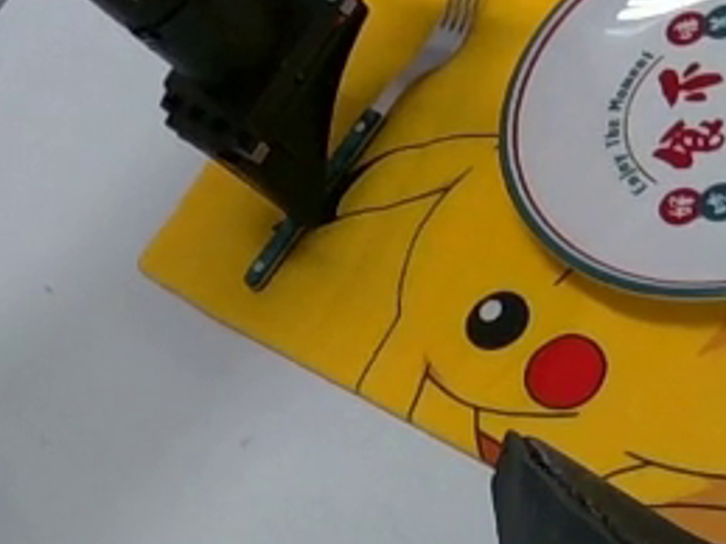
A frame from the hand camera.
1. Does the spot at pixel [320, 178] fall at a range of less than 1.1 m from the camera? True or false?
true
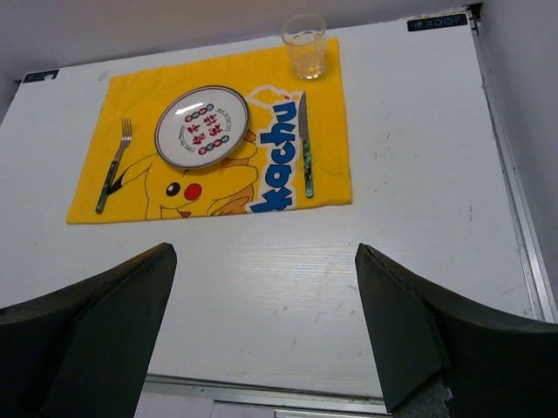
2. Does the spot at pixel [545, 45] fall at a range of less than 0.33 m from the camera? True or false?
false
